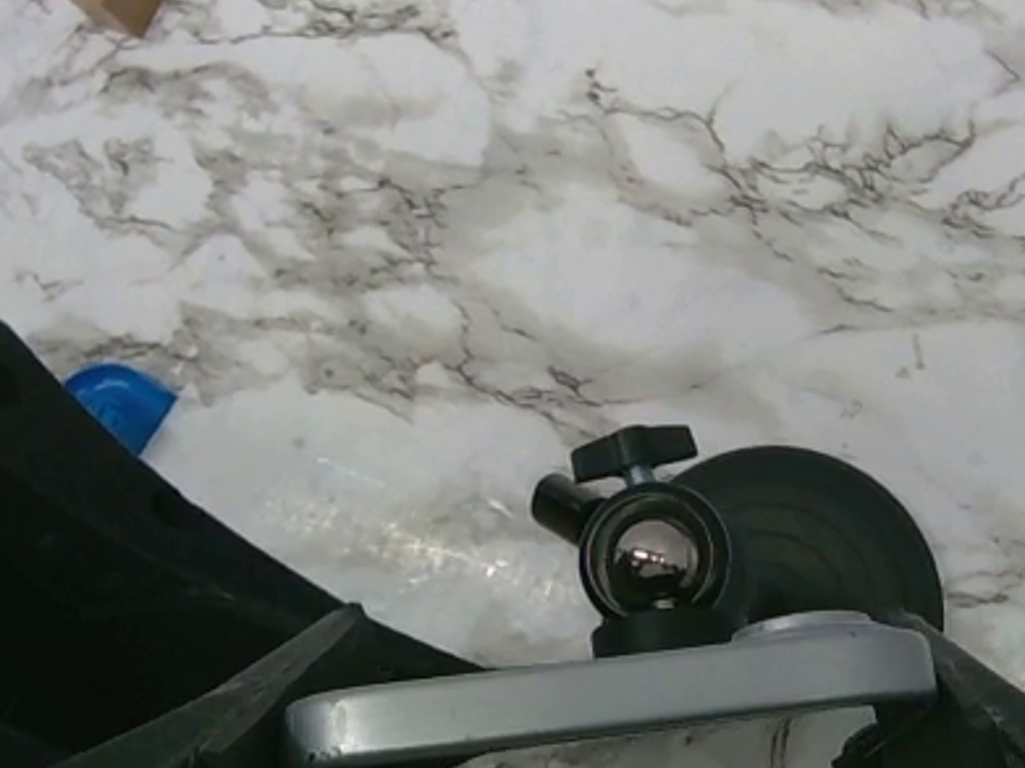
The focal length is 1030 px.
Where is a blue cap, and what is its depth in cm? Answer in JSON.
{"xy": [124, 397], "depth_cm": 40.4}
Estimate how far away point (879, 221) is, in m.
0.366
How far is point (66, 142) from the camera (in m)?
0.446
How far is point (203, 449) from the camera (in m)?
0.405
